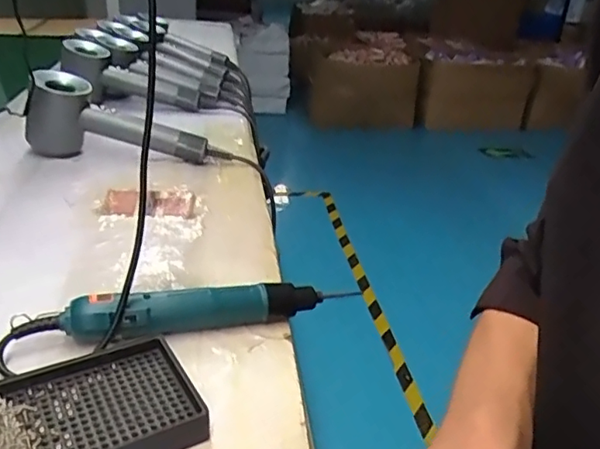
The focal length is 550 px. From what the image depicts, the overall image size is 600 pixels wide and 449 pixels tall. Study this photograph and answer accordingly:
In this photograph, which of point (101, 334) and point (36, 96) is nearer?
point (101, 334)

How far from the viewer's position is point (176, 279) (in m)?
0.525

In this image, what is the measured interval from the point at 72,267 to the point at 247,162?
37.3 centimetres

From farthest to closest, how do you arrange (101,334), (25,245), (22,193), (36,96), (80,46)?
(80,46) → (36,96) → (22,193) → (25,245) → (101,334)

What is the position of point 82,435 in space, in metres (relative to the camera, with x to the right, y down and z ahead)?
(-0.134, 0.130, 0.340)

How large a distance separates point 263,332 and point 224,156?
427 millimetres

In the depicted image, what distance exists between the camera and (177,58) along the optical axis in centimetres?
128.2

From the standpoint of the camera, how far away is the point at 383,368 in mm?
1675

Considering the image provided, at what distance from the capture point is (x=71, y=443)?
1.096 feet

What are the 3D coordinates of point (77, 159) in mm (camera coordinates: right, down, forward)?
(-323, -95, 805)

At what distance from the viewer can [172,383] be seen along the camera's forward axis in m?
0.386

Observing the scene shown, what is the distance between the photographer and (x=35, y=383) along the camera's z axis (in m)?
0.371

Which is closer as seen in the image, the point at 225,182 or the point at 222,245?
the point at 222,245

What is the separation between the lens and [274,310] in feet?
1.540

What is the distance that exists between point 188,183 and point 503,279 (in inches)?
17.86

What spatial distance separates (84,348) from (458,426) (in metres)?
0.284

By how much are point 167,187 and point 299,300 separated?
1.015ft

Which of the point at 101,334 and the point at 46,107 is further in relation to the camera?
the point at 46,107

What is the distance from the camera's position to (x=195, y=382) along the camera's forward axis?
16.09 inches

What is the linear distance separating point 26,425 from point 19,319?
10.4cm

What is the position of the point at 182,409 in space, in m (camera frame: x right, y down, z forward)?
(-0.078, 0.122, 0.367)

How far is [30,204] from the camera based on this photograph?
0.660 m

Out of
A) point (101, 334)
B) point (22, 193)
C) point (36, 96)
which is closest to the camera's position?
point (101, 334)
